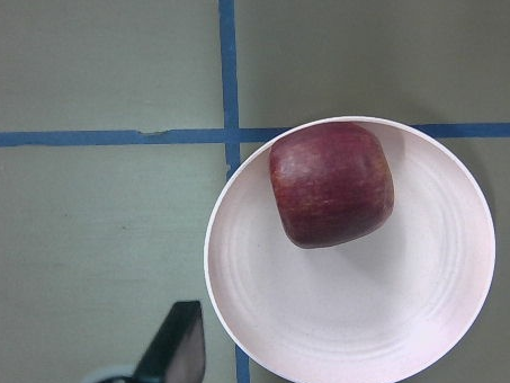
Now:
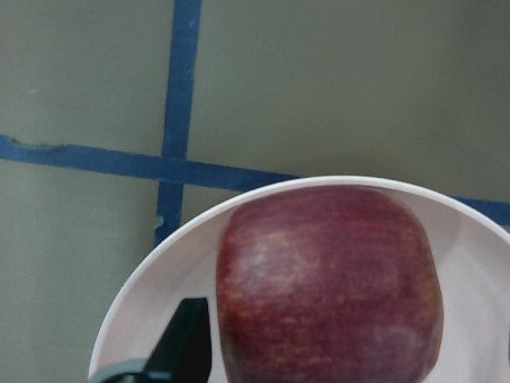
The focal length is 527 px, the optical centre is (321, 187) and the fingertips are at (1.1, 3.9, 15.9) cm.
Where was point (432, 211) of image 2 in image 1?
[384, 131]
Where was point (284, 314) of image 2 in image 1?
[307, 181]
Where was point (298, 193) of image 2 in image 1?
[306, 128]
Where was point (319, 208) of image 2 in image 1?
[317, 131]
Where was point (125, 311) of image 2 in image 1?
[218, 219]
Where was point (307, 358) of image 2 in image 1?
[321, 201]
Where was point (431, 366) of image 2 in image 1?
[390, 205]
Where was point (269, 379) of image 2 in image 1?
[304, 215]
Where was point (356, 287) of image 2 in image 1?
[340, 163]
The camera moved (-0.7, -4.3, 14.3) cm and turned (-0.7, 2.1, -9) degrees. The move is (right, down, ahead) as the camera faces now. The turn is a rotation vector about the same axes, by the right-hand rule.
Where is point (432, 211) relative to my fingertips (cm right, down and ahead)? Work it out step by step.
In image 1: (384, 131)
Lens distortion: small
Corrected for the turn = (384, 131) rotated by (0.7, -2.1, 9) degrees = (373, 134)
Parallax in y = 134 - 211 = -77 px
Pixels from centre = 134 - 187 = -53 px
Depth = (focal length * move down - pixels from centre * move ahead) / parallax = (527 * (-4.3) - (-53) * 14.3) / (-77) = (-2266.1 - (-757.9)) / (-77) = -1508.2 / (-77) = 19.6 cm
Right of the camera = (x - centre x) * depth / focal length = (432 - 321) * 19.6 / 527 = 4.1 cm
Down from the camera = (y - centre y) * depth / focal length = (211 - 187) * 19.6 / 527 = 0.9 cm
Offset = (right, down, depth) - fingertips = (4.1, 0.9, 19.6) - (1.1, 3.9, 15.9) = (3.0, -3.0, 3.7) cm
Is that point where the fingertips would close? no
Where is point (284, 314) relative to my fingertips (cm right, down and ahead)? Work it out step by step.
In image 1: (307, 181)
Lens distortion: small
Corrected for the turn = (307, 181) rotated by (0.7, -2.1, 9) degrees = (289, 171)
Parallax in y = 171 - 314 = -143 px
Pixels from centre = 171 - 187 = -16 px
Depth = (focal length * move down - pixels from centre * move ahead) / parallax = (527 * (-4.3) - (-16) * 14.3) / (-143) = (-2266.1 - (-228.8)) / (-143) = -2037.3 / (-143) = 14.2 cm
Right of the camera = (x - centre x) * depth / focal length = (284 - 321) * 14.2 / 527 = -1.0 cm
Down from the camera = (y - centre y) * depth / focal length = (314 - 187) * 14.2 / 527 = 3.4 cm
Offset = (right, down, depth) - fingertips = (-1.0, 3.4, 14.2) - (1.1, 3.9, 15.9) = (-2.1, -0.5, -1.7) cm
Is that point where the fingertips would close? maybe
